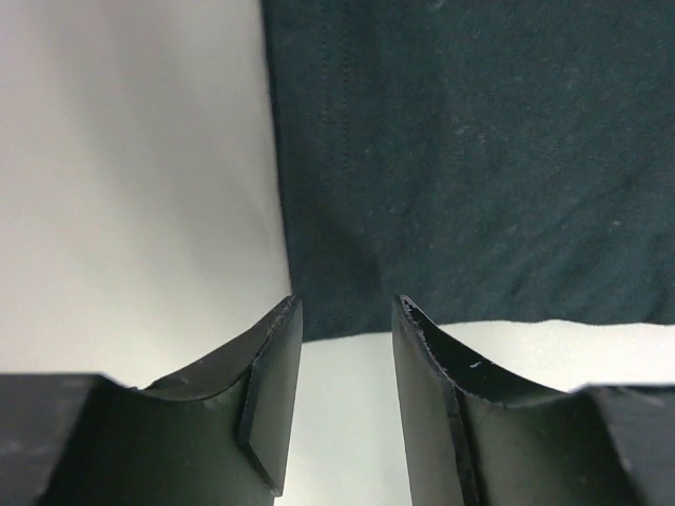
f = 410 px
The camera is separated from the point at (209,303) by seventeen centimetres.
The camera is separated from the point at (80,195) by fourteen centimetres.
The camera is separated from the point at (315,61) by twelve centimetres.
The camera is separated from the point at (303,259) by sixteen centimetres.
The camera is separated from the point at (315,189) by fourteen centimetres.
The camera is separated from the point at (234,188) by fourteen centimetres.
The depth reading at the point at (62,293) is seventeen centimetres.
